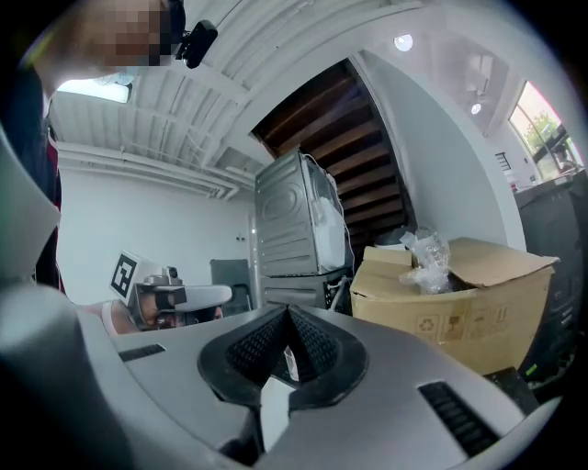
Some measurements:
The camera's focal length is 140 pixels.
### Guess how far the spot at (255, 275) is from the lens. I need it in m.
2.376m

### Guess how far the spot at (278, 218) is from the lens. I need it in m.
0.897m

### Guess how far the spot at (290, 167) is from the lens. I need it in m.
0.871m

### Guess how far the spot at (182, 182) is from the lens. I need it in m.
1.700m

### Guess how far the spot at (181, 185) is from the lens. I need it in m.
1.684m

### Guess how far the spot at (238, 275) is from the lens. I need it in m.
2.048m

